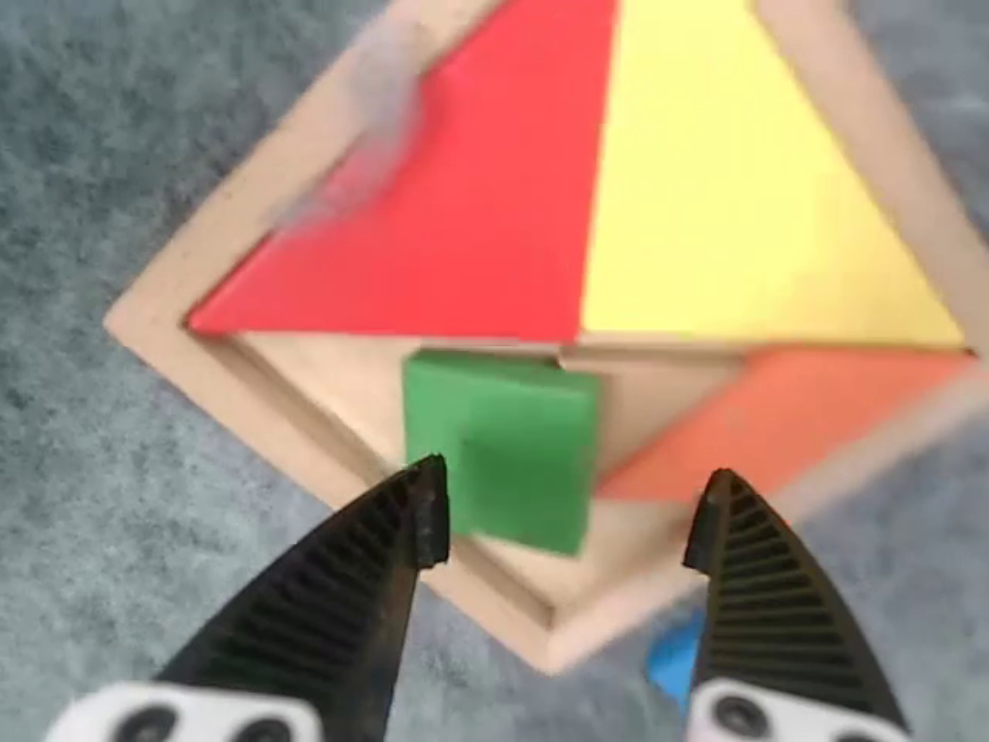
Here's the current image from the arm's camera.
<question>Trimming the picture from its right side, which would disappear sooner: the yellow triangle at (742, 201) or the green square?
1: the green square 2: the yellow triangle</question>
<answer>2</answer>
<question>If the green square got shoved away from the orange triangle at (773, 419), would it move to the right from the camera's view?
1: no 2: yes</question>
<answer>1</answer>
<question>For the quickest grab of the yellow triangle at (742, 201), should the gripper parked at the left or right edge of the picture be used?
1: right 2: left</question>
<answer>1</answer>
<question>If the picture loses rows of pixels from its bottom, does the yellow triangle at (742, 201) outlast the orange triangle at (773, 419)?
1: yes 2: no</question>
<answer>1</answer>
<question>If this image loads line by line from the bottom up, which of the red triangle at (448, 201) or the green square appears on screen first?
1: the green square 2: the red triangle</question>
<answer>1</answer>
<question>Would pushing the orange triangle at (773, 419) toward the red triangle at (448, 201) send it rightward in this image?
1: yes 2: no</question>
<answer>2</answer>
